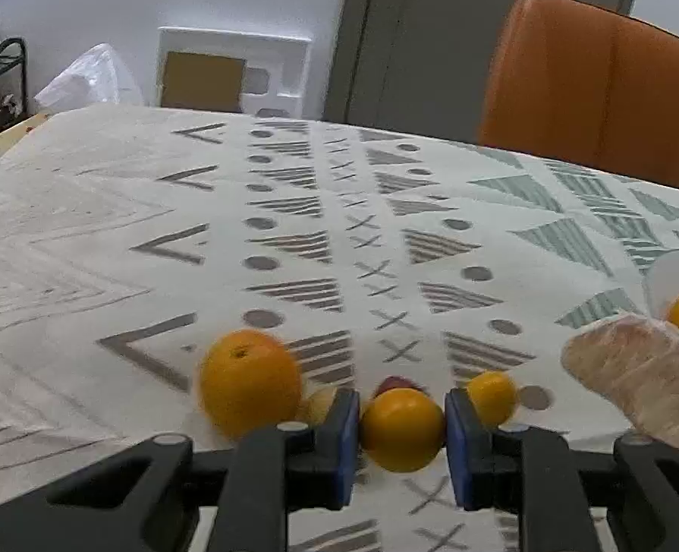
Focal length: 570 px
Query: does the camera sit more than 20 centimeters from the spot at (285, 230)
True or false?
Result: true
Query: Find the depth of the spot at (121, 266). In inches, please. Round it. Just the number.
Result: 11
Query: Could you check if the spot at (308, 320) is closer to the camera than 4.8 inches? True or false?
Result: false
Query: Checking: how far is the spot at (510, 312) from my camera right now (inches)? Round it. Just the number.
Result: 12
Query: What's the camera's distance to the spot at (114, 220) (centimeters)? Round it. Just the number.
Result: 32
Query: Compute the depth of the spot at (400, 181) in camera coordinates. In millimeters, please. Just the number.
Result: 420
